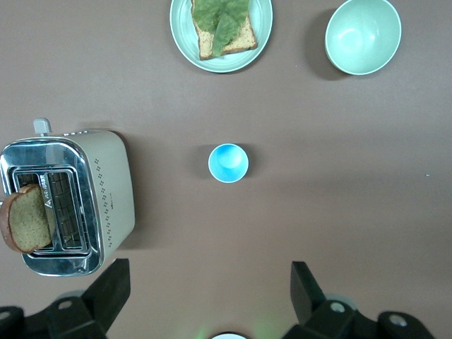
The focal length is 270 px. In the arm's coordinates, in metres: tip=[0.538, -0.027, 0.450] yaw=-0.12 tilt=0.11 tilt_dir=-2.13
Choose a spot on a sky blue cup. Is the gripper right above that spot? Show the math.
Sky blue cup: pixel (228, 162)
Spot straight below the gripper: (232, 163)
Offset right in the image ≈ -0.009 m
Offset up in the image ≈ 0.002 m
Image right, in the arm's axes = (cos(yaw), sin(yaw)) = (cos(-0.12), sin(-0.12)) = (0.993, -0.120)
Image up, in the arm's axes = (-sin(yaw), cos(yaw)) = (0.120, 0.993)
Move = offset right · image right + offset up · image up = -0.009 · (0.993, -0.120) + 0.002 · (0.120, 0.993) = (-0.009, 0.003) m
Goal = tip + move = (0.538, -0.027) + (-0.009, 0.003) = (0.529, -0.024) m
Distance to move = √((-0.009)² + 0.003²) = 0.009 m
Lined up (within 0.02 m)? 0.009 < 0.02, so yes
